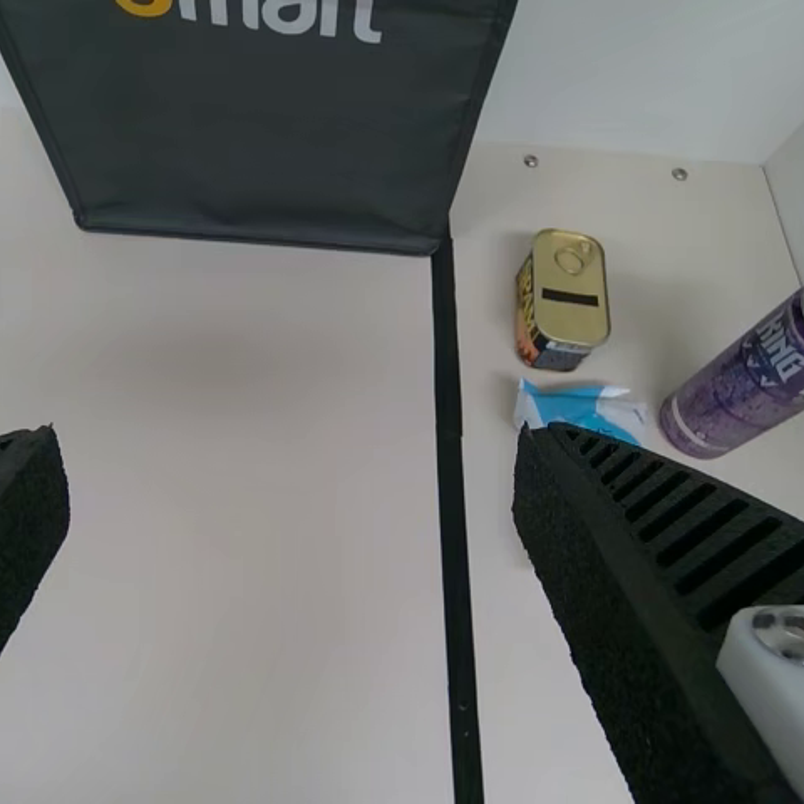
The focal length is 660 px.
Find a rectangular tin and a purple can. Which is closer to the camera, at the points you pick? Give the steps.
Rectangular tin: at (563, 302), depth ≈ 47.2 cm
Purple can: at (764, 374), depth ≈ 38.4 cm
Comparison: 38.4 < 47.2
Closer: purple can
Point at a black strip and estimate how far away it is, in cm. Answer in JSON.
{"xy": [453, 505], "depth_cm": 45.1}
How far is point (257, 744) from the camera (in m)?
0.380
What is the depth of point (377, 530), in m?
0.439
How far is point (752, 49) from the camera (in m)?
0.514
